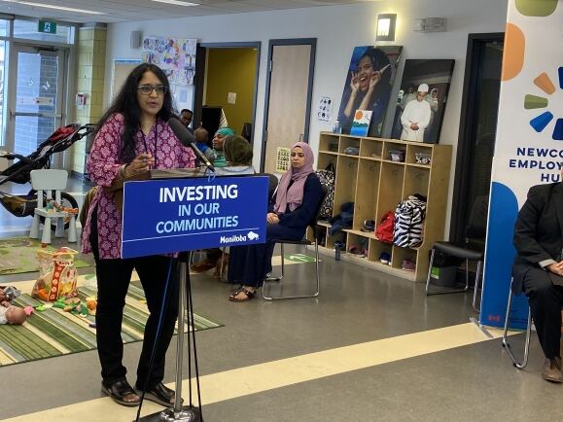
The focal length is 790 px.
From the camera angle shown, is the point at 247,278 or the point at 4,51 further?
the point at 4,51

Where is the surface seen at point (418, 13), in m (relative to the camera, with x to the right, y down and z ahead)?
(1.28, -1.85, 7.45)

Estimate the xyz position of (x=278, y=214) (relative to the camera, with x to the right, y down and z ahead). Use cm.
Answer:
(-2, 3, 617)

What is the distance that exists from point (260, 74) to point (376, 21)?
201 centimetres

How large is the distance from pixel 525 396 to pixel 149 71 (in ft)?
8.62

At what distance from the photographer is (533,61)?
523cm

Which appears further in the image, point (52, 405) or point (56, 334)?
point (56, 334)

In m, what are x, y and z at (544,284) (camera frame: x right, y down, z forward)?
(1.50, 0.42, 4.58)

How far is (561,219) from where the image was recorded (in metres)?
4.81

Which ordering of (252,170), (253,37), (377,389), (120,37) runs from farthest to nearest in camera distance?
(120,37) → (253,37) → (377,389) → (252,170)

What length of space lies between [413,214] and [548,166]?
6.27ft

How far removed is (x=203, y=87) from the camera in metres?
10.9

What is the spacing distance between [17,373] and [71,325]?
0.89 meters

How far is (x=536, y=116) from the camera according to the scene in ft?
17.2

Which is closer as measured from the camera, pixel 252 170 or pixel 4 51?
pixel 252 170

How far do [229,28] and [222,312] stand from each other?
5.51m

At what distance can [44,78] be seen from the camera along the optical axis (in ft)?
42.2

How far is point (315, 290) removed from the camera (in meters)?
6.39

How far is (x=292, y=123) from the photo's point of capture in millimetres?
8994

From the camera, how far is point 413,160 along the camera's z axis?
7.21m

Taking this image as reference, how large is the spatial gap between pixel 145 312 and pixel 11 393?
1.63m

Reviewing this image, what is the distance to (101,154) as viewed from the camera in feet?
10.8

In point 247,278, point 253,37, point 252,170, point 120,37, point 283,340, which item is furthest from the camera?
point 120,37
